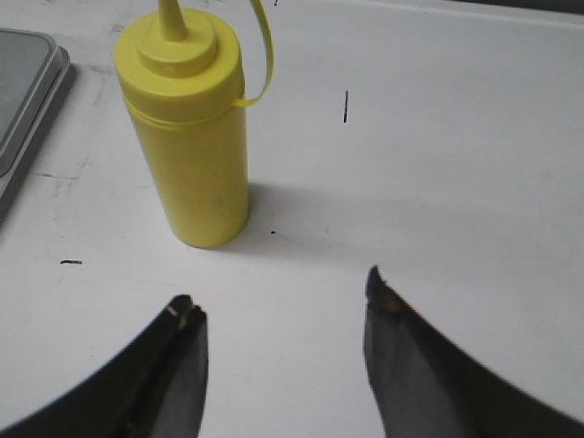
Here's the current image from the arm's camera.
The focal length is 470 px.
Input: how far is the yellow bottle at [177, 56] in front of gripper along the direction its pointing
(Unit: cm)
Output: 12.5 cm
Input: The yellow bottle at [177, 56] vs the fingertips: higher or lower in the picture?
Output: Higher
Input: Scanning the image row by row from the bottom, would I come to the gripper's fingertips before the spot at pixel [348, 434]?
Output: No
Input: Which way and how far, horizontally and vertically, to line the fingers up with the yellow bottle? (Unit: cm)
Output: Left: 4.8 cm / up: 5.5 cm
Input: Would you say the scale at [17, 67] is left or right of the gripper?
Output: Left
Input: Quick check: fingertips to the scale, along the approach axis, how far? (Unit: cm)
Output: 30.2 cm
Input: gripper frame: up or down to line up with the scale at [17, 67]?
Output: Up
